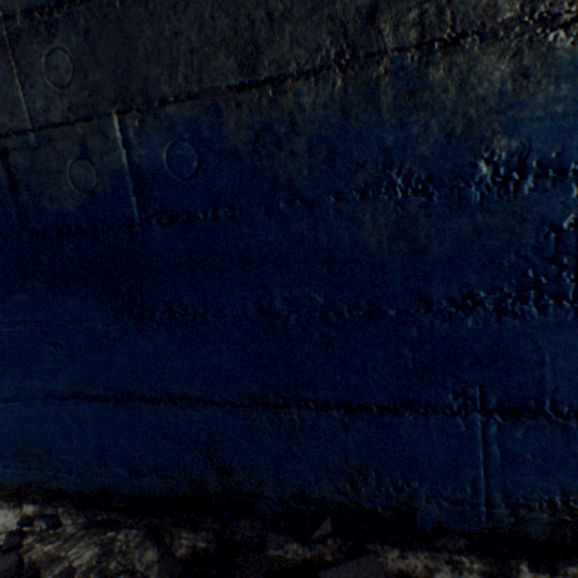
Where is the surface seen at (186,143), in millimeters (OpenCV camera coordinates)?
(-300, -432, 1401)

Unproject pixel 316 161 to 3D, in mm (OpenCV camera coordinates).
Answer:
(78, -352, 1285)

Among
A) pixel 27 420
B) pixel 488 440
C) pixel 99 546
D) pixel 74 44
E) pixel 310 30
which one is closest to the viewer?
pixel 310 30

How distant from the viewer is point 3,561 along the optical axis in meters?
1.88

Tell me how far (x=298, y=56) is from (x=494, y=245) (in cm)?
71

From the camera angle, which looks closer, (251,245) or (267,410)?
(251,245)

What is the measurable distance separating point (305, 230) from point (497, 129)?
22.2 inches

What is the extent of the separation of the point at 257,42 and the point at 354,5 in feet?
0.89

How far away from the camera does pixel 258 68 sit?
1.27 metres

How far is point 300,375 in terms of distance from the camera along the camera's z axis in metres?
1.50

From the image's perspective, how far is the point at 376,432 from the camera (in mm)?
1461

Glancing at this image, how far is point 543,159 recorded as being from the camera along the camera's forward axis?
1096mm

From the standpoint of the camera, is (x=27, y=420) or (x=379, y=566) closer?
(x=379, y=566)

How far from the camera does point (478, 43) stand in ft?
3.52

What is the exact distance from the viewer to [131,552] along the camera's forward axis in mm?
1758

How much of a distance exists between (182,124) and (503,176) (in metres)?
0.90

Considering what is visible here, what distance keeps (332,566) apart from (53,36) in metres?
1.89

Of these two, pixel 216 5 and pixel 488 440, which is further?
pixel 488 440

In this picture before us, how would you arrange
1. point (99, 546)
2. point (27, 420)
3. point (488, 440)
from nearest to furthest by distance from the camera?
point (488, 440) < point (99, 546) < point (27, 420)

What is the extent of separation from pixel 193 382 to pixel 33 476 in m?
0.98

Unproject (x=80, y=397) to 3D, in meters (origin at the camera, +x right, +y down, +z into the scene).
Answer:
(-0.78, 0.41, 1.85)

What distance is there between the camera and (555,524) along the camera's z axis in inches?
53.1

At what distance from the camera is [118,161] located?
1.50m
